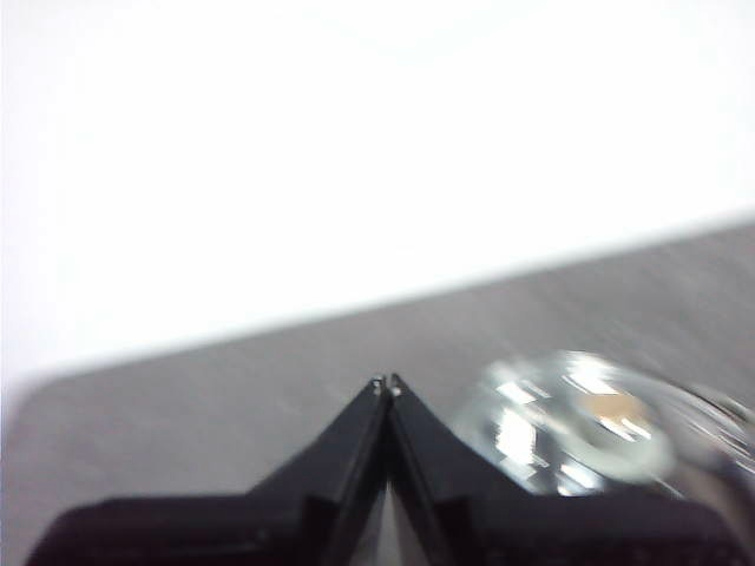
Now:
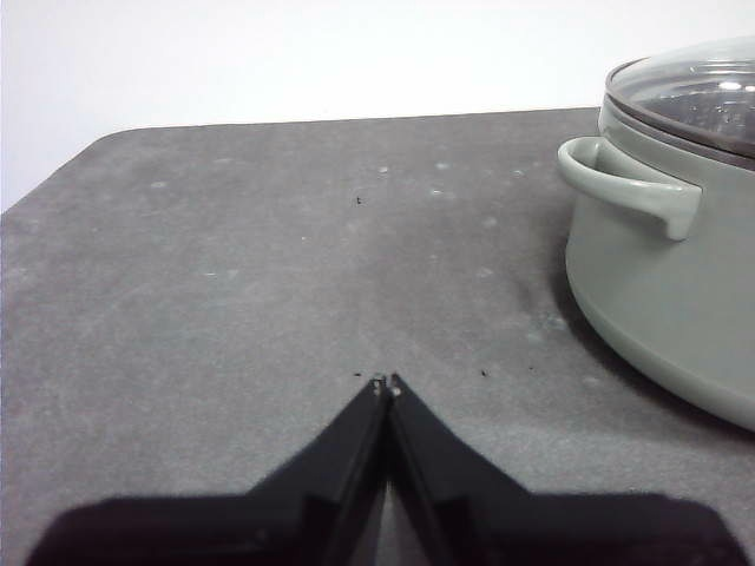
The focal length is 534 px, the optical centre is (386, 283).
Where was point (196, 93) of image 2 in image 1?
[83, 332]
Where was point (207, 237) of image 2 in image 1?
hidden
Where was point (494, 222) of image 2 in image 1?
hidden
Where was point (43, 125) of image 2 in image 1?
out of view
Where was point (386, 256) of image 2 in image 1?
hidden
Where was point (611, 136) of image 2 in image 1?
hidden
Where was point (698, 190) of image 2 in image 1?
out of view
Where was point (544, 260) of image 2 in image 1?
hidden
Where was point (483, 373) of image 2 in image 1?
out of view
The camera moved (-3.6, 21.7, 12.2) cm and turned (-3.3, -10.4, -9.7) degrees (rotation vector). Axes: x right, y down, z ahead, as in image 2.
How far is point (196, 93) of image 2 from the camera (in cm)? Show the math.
Match in image 1: (83, 332)
Lens distortion: small
Without the rotation = (83, 332) rotated by (3.3, 10.4, 9.7) degrees = (199, 259)
Shift in y = 259 − 93 = 166 px
Pixels from centre = 259 − 283 = -24 px
Depth = (focal length × move down − pixels from centre × move ahead) ÷ shift = (534 × 21.7 − (-24) × 12.2) ÷ 166 = (11587.8 − (-292.8)) ÷ 166 = 11880.6 ÷ 166 = 71.6 cm
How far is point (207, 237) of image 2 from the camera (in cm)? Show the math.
Match in image 1: hidden, so can't triangulate
Depth by eye ≈ 46.2 cm
